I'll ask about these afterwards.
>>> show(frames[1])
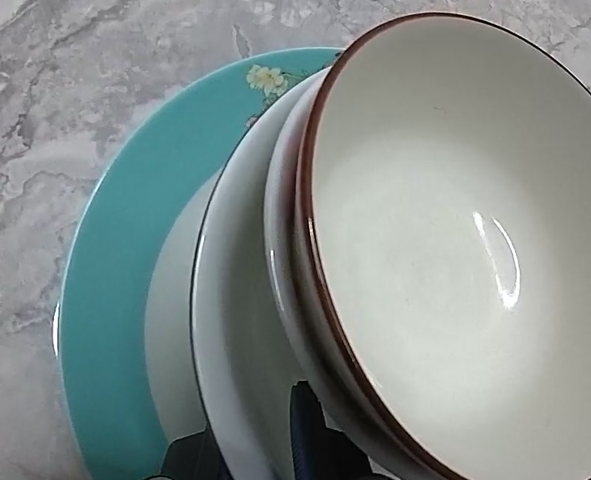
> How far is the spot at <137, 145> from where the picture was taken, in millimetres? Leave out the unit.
131
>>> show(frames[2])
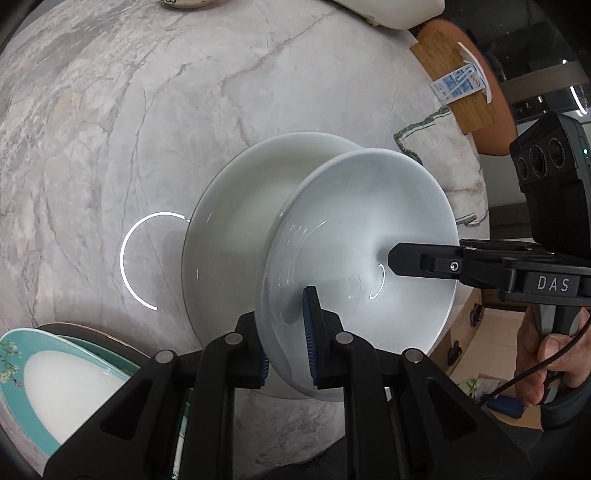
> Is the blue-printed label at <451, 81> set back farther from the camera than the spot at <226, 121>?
yes
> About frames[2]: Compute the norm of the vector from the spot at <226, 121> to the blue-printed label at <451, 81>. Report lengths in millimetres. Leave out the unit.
396
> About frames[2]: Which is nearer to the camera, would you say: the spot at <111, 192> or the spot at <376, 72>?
spot at <111, 192>
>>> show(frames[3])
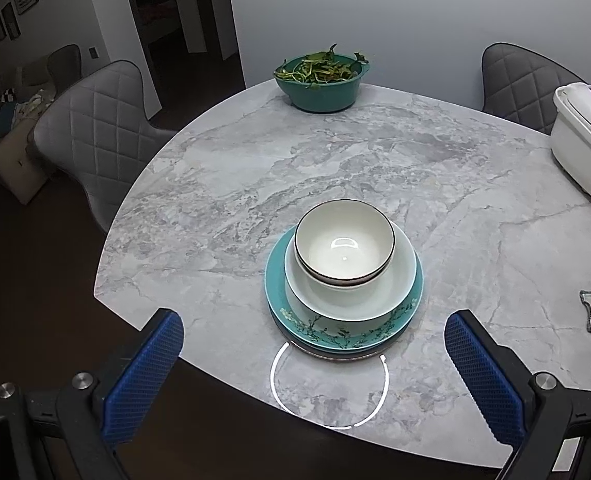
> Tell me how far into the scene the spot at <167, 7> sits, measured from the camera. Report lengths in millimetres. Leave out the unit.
2640
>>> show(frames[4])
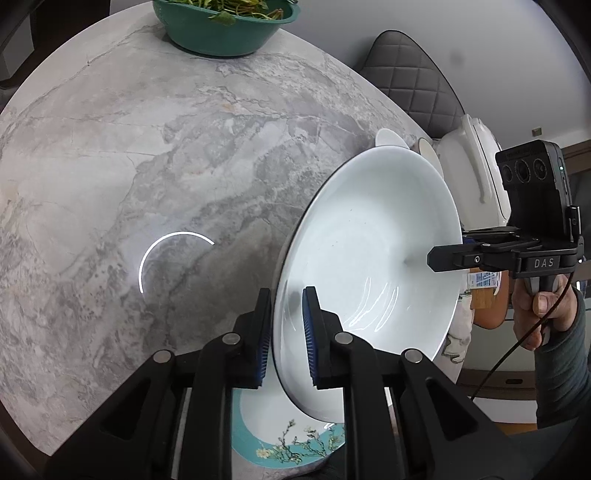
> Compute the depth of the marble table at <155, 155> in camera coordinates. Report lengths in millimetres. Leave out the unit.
199
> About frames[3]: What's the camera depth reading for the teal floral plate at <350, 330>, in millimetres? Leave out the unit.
342
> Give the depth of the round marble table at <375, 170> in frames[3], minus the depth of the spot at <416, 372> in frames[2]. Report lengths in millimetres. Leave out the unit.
488
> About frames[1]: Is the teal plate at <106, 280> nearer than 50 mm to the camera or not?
no
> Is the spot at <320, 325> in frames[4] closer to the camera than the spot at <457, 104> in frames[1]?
yes
